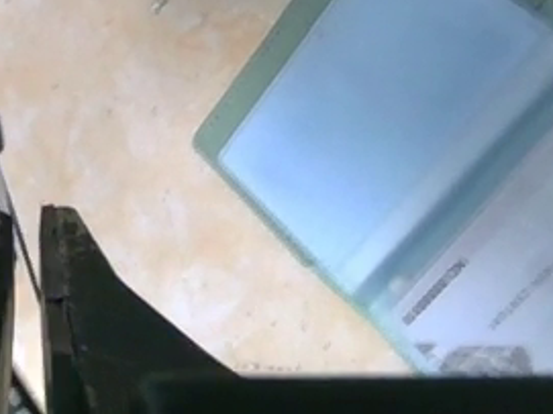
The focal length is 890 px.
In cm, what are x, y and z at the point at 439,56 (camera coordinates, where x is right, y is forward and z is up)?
(4.4, 26.0, 4.3)

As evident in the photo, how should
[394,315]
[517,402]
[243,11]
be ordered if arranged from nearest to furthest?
[517,402], [394,315], [243,11]

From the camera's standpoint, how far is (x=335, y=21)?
27.3cm

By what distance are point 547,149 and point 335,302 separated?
82 millimetres

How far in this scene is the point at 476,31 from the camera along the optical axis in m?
0.255

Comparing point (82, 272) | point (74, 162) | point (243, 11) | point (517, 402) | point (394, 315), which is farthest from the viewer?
point (74, 162)

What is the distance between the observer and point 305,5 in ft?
0.914

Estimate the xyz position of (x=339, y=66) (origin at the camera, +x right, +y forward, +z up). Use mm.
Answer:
(18, 274, 42)

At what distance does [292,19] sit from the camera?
282 mm

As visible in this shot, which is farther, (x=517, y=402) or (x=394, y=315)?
(x=394, y=315)

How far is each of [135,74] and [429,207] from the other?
12.2 cm

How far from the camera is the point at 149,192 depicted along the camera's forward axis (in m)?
0.331

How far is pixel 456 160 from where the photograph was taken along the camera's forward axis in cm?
26.2

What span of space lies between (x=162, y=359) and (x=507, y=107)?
0.613 feet

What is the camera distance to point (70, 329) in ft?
0.300

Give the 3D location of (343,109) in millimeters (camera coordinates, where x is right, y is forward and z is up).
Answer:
(19, 276, 30)

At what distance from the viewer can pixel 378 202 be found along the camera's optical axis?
0.274 metres

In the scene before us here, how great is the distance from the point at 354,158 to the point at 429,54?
0.123ft

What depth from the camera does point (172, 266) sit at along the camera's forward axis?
1.079 ft

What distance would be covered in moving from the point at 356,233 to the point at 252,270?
0.154ft

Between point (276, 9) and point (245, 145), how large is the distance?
0.047m

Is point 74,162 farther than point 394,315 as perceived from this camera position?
Yes
